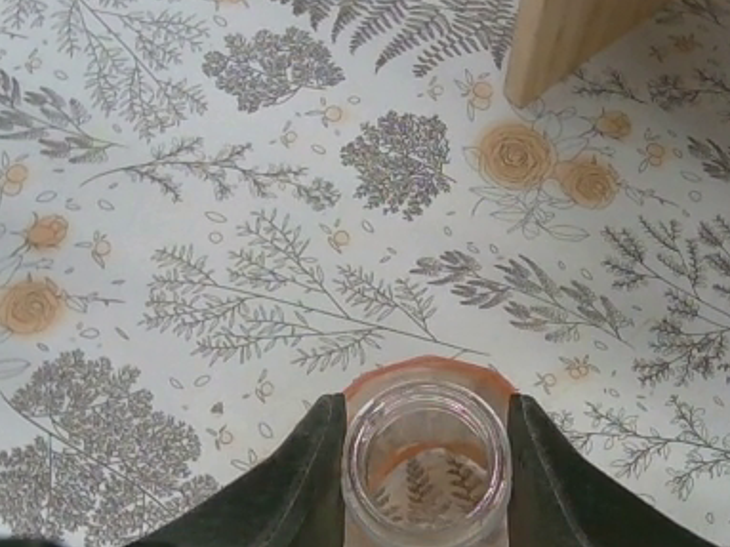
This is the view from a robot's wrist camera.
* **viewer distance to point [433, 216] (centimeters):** 37.9
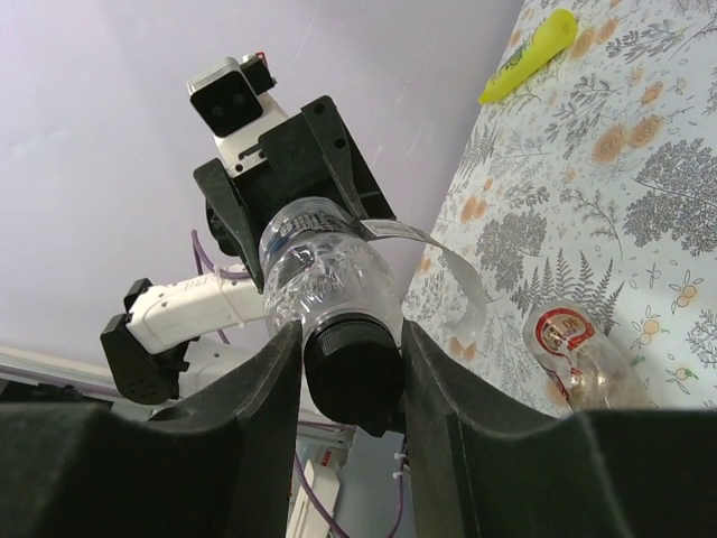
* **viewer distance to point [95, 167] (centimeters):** 74.0
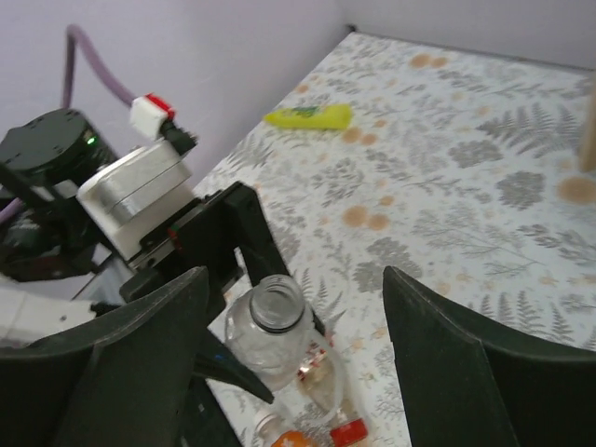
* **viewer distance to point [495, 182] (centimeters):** 49.9
